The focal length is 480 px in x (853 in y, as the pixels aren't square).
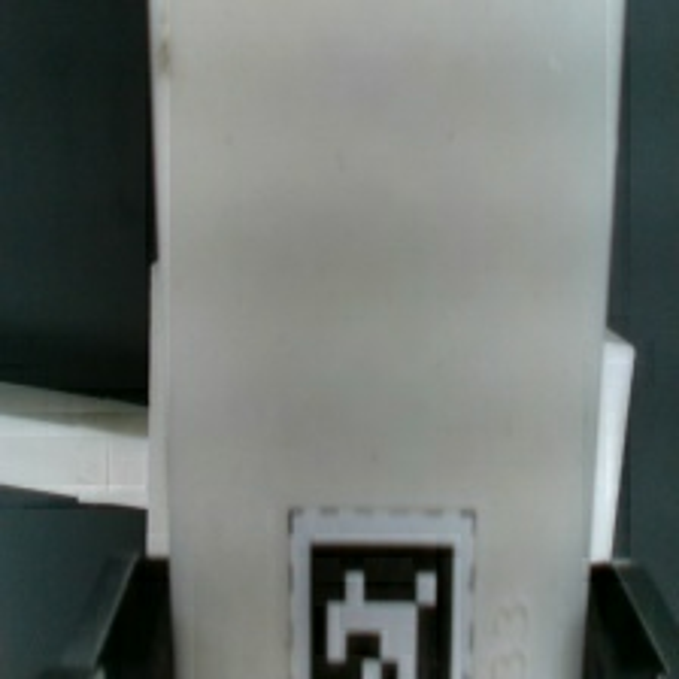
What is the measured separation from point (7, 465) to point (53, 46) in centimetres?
11.9

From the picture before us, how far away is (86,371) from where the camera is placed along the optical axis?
0.851ft

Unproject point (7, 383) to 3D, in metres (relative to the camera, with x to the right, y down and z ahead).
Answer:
(-0.181, 0.015, 0.257)

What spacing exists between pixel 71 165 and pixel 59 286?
37 mm

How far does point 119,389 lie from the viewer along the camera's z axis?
26.1 cm

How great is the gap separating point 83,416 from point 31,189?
7.6cm

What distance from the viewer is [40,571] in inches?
10.49

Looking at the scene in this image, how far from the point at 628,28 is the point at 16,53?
0.31 meters

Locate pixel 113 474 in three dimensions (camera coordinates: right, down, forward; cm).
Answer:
(-10.8, 3.7, 22.5)

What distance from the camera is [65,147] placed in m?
0.25

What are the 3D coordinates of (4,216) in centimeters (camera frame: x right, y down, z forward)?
(-17.9, -3.5, 25.2)

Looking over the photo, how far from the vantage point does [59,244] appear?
25.3 cm

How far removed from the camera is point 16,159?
24.9cm

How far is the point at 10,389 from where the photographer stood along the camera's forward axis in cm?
25.0

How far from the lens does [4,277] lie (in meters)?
0.26

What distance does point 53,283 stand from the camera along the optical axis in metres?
0.26

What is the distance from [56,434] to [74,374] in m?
0.04

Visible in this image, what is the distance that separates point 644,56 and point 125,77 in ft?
0.85

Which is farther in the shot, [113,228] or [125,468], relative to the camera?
[113,228]
